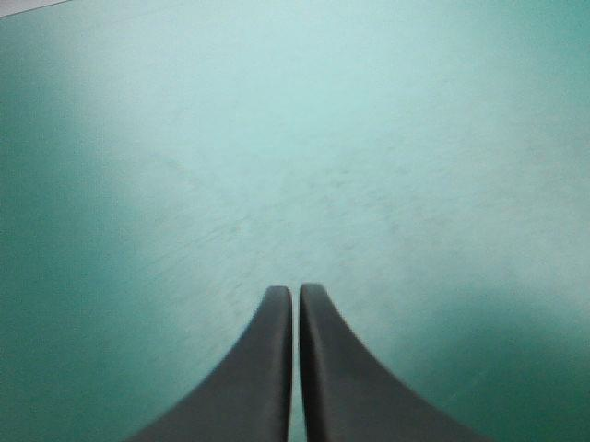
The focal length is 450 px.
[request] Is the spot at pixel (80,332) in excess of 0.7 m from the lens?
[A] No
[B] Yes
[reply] A
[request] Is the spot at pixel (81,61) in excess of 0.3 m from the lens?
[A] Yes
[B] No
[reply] A
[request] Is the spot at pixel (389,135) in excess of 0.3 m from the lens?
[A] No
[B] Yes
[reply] B
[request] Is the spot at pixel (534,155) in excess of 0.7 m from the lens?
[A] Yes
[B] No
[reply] B
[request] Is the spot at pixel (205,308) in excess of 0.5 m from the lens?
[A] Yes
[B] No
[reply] B
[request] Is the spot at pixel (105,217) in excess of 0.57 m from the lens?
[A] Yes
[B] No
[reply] B
